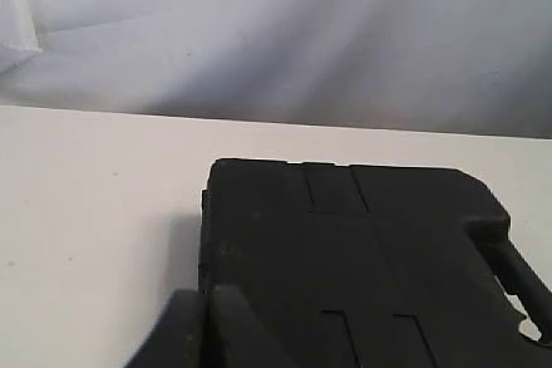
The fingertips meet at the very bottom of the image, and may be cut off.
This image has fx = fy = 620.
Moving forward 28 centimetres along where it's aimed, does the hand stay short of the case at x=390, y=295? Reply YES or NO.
NO
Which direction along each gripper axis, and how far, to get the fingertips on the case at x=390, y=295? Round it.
0.11 metres to the right, 0.10 metres down, 0.20 metres forward
